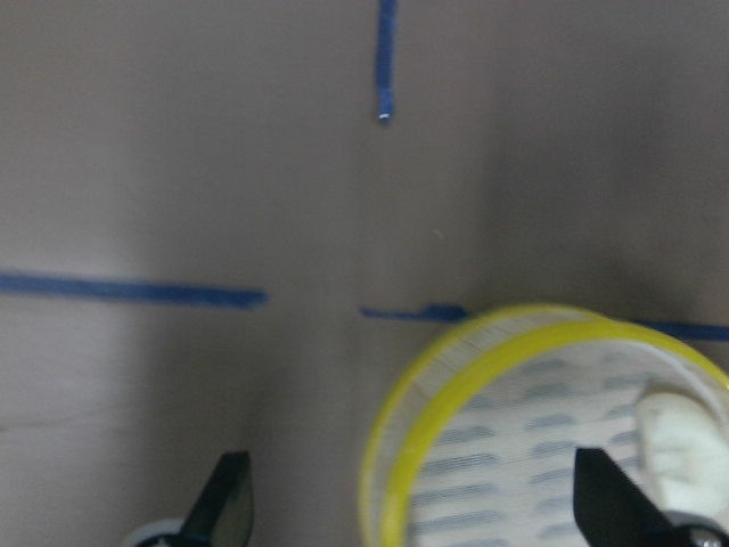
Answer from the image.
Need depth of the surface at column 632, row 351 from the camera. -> I'd say 10.2 inches.
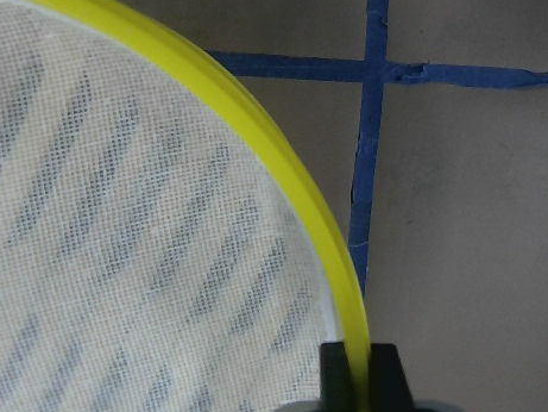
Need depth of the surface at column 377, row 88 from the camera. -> I'd say 9.7 inches.
